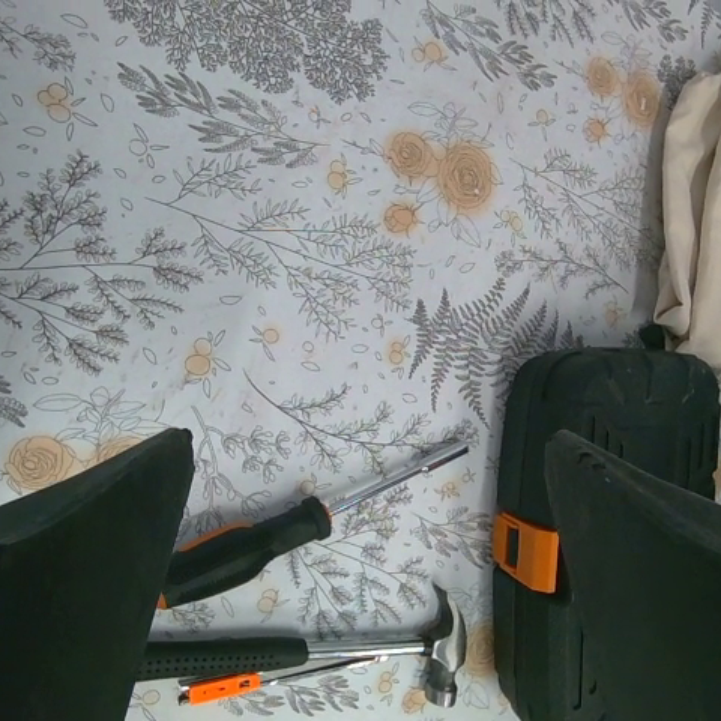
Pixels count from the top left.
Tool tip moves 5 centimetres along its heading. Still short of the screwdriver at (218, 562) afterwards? No.
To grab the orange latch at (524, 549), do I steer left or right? Right.
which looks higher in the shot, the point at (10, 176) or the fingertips The point at (10, 176).
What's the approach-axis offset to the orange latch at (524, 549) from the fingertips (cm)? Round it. 6 centimetres.
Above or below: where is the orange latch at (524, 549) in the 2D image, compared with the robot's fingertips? Below.
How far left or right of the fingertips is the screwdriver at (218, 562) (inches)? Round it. Left by 3 inches.
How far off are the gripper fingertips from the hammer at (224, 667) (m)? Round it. 0.22 metres.
